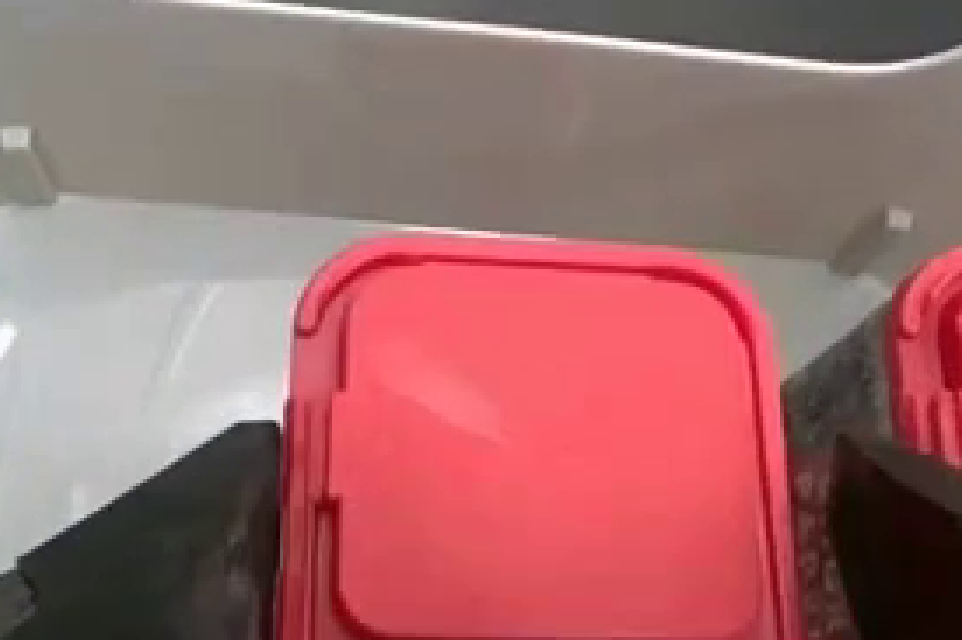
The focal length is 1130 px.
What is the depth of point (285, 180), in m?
0.181
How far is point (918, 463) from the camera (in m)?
0.095
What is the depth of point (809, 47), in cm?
23.8
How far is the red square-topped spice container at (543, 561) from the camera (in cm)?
9.9
